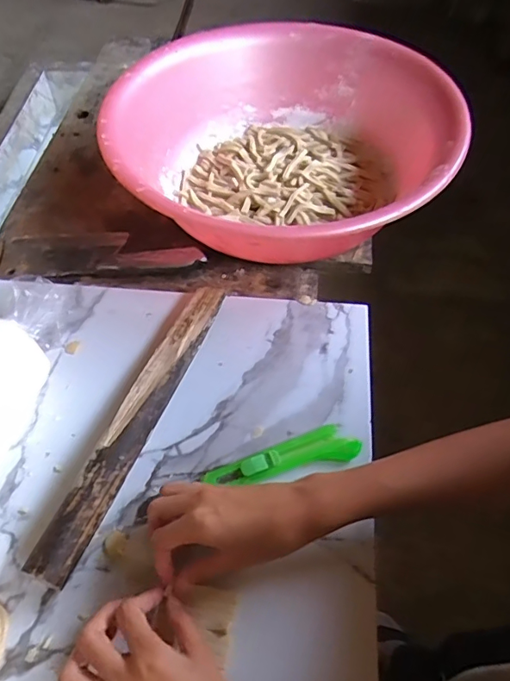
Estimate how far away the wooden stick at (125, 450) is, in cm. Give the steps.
Opposite edges: (215, 287), (41, 580)
Physical size ≈ 30.9 cm
Size in pixels = √((215 − 41)² + (580 − 287)²) = 341 px
Focal length ≈ 500 px
Distance = focal length × physical size / size in pixels = 500 × 30.9 / 341 = 45.3 cm
